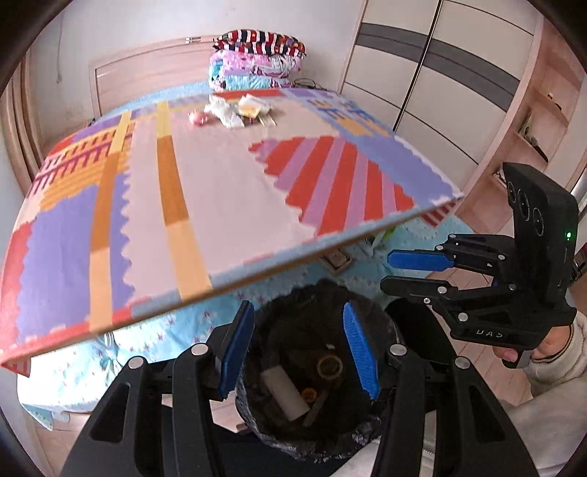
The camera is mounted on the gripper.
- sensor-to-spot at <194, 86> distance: 1285 mm
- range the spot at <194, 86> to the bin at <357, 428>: 2078 mm
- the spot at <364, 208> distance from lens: 247 mm
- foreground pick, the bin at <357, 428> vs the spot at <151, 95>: The bin at <357, 428>
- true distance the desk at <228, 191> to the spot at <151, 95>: 1847 mm
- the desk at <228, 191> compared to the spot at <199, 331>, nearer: The desk at <228, 191>
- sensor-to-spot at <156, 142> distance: 259 mm
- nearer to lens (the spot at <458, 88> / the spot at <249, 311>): The spot at <249, 311>
